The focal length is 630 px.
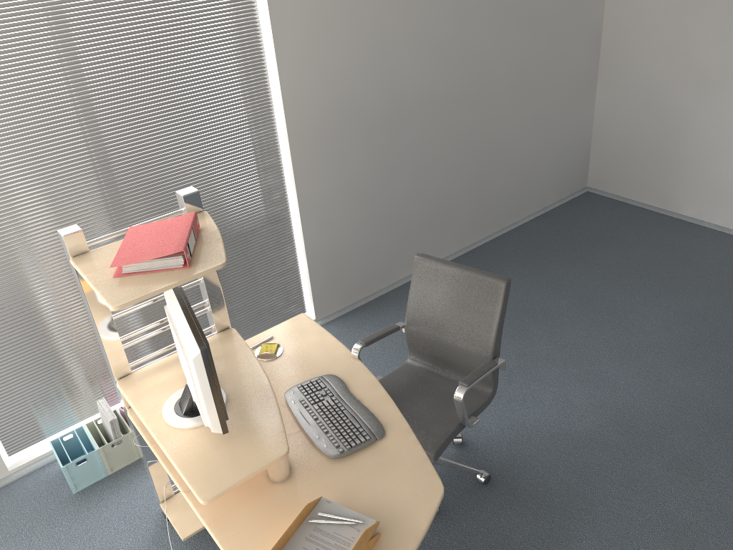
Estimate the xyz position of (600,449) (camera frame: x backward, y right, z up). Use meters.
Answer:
(-3.25, 1.20, -0.89)

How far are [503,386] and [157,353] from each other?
1.99m

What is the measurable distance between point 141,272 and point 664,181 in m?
4.61

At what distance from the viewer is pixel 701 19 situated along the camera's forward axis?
15.2 ft

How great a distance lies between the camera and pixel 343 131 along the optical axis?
3975 millimetres

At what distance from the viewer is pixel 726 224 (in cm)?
505

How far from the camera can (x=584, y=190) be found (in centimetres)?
591

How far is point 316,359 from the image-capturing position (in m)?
2.90

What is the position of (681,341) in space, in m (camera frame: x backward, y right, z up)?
(-3.93, 1.95, -0.41)

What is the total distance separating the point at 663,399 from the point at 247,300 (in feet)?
8.29

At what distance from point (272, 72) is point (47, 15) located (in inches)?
46.4

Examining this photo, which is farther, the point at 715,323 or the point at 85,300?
the point at 715,323

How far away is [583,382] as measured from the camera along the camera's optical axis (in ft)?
12.1

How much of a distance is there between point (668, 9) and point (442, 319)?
11.3 feet

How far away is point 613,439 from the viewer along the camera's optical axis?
330 cm

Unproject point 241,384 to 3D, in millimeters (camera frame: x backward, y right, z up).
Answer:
(-2543, -500, -440)

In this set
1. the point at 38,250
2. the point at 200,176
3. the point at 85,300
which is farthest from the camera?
the point at 200,176

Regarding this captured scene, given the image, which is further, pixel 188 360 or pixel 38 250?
pixel 38 250

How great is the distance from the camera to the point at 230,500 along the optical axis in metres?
2.25

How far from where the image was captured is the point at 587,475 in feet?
10.2

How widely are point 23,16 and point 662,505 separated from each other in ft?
11.8

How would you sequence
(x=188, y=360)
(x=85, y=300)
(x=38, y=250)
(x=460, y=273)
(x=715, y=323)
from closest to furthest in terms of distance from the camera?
(x=188, y=360), (x=85, y=300), (x=460, y=273), (x=38, y=250), (x=715, y=323)

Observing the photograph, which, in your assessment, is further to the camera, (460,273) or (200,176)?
(200,176)
